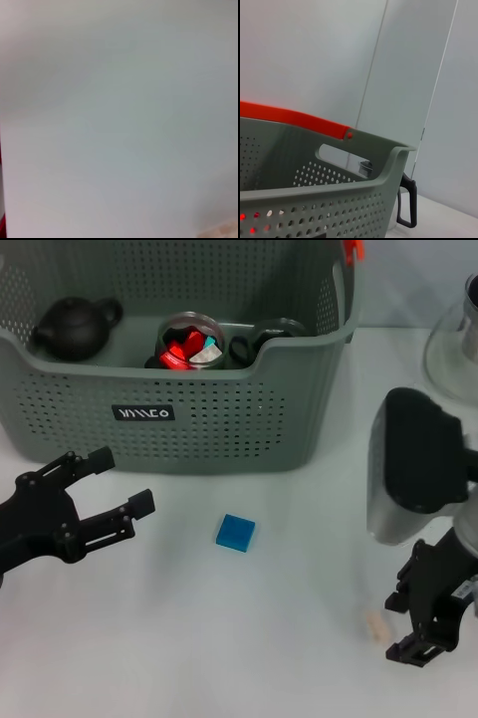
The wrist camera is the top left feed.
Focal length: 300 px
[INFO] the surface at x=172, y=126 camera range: 235 millimeters
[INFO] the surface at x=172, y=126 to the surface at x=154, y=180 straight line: 44 millimeters
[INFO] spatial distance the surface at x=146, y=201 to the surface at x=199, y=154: 54 millimeters
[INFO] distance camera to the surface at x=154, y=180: 228 millimeters
